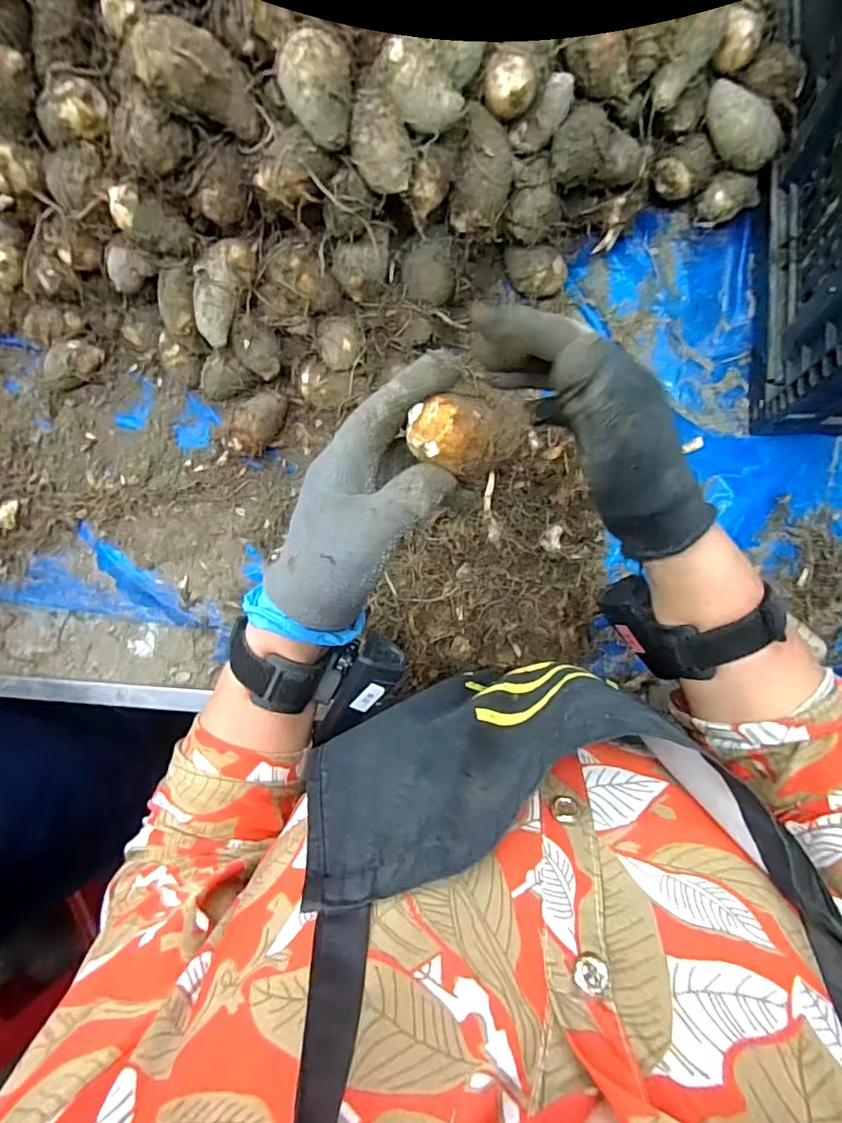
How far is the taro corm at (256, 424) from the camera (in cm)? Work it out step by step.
Opposite edges: (257, 392), (257, 457)
Physical size: about 5.8 cm
Apparent size = 457 - 392 = 65 px
Focal length: about 540 px
Depth = focal length * physical size / apparent size = 540 * 5.8 / 65 = 48.2 cm
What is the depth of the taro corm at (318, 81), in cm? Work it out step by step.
Opposite edges: (315, 26), (315, 144)
Physical size: about 7.1 cm
Apparent size = 144 - 26 = 118 px
Depth = focal length * physical size / apparent size = 540 * 7.1 / 118 = 32.5 cm
